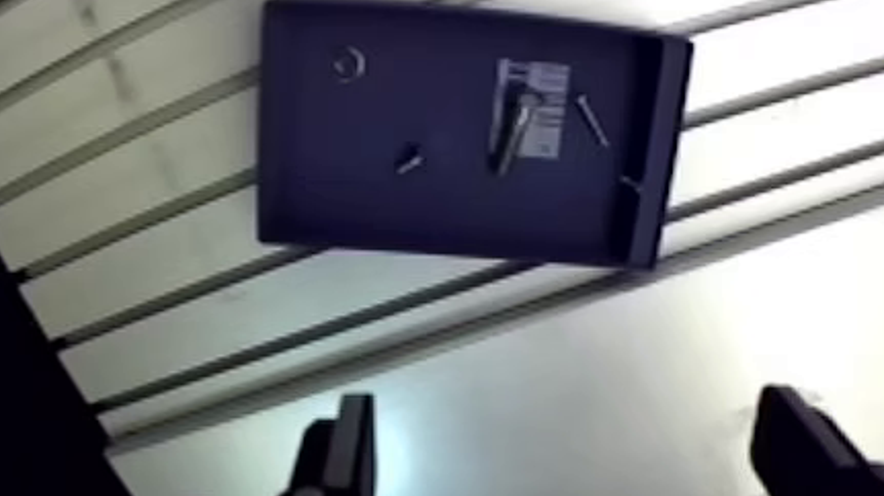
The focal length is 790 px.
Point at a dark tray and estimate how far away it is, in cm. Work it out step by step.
Location: (571, 210)
Edges: (260, 117), (676, 146)
Size in pixels = √((676 - 260)² + (146 - 117)²) = 417 px
Actual size ≈ 20.9 cm
Distance from the camera = focal length · actual size / size in pixels = 790 · 20.9 / 417 = 39.6 cm
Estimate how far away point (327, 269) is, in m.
0.437
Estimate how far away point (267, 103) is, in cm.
36.8
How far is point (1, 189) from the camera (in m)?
0.416
